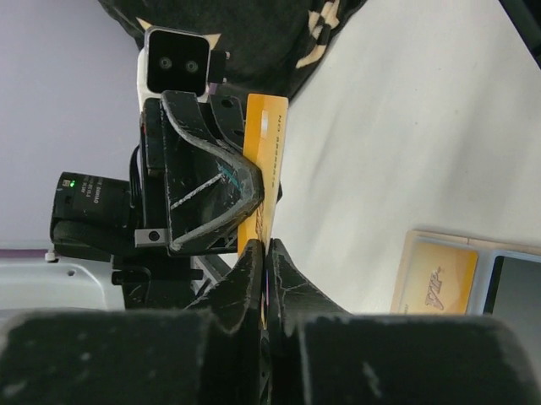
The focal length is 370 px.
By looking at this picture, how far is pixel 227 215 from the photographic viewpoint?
6.48 inches

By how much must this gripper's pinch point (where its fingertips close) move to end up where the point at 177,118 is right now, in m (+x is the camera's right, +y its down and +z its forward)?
(-0.051, -0.066, 0.062)

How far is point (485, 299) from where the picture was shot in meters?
0.264

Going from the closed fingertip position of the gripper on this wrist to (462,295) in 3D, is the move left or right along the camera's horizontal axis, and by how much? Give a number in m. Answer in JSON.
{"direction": "right", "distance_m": 0.150}

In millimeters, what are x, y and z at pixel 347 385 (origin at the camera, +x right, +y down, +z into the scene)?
(6, 15, 30)

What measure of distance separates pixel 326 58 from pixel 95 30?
404 millimetres

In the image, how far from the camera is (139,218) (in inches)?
10.92

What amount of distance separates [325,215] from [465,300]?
202 millimetres

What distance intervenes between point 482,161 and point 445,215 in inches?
2.11

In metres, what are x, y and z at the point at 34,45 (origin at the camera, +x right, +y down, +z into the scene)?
(-0.388, -0.259, 0.593)

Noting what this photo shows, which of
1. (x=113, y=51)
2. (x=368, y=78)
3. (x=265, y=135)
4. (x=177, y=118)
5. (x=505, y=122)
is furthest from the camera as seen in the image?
(x=113, y=51)

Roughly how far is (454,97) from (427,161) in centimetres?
6.5

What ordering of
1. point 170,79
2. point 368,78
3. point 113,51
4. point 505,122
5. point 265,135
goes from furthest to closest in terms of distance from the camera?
point 113,51 → point 368,78 → point 505,122 → point 170,79 → point 265,135

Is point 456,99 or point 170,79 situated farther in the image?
point 456,99

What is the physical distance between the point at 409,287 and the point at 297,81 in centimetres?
37.9

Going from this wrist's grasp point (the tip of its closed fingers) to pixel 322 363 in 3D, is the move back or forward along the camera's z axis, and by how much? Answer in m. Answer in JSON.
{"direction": "back", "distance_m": 0.119}

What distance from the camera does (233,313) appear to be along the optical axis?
7.6cm

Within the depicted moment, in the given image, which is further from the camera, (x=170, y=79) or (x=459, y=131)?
(x=459, y=131)

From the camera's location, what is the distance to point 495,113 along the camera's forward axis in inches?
12.01

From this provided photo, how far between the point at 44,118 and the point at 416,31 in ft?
1.948

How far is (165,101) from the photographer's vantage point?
0.221m

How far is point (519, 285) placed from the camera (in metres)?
0.246

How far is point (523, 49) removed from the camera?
0.299 metres

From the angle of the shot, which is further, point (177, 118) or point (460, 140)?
point (460, 140)

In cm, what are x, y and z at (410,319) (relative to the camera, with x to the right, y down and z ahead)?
(1.3, 1.1, 3.4)

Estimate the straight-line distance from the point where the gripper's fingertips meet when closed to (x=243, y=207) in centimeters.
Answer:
1.9

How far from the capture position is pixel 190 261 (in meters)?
0.328
